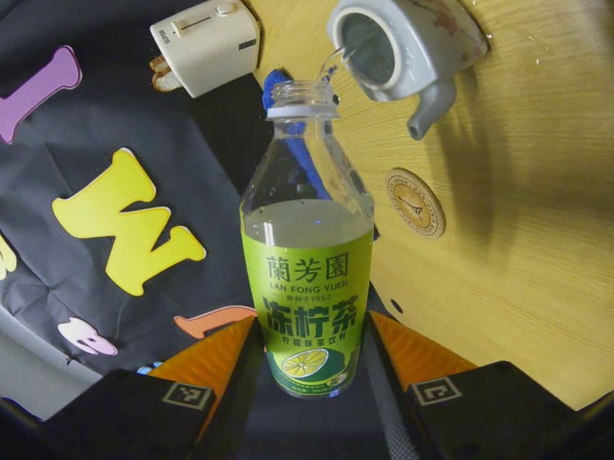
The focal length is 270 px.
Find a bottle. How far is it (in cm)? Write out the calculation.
Location: (306, 205)
Edges: (242, 239), (371, 239)
Apparent size = 371 - 242 = 129 px
Actual size ≈ 4.8 cm
Distance = focal length · actual size / apparent size = 270 · 4.8 / 129 = 10.0 cm
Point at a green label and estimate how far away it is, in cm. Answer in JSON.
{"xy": [310, 282], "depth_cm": 9.4}
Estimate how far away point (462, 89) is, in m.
0.140
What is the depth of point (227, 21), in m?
0.288
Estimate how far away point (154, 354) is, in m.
0.630
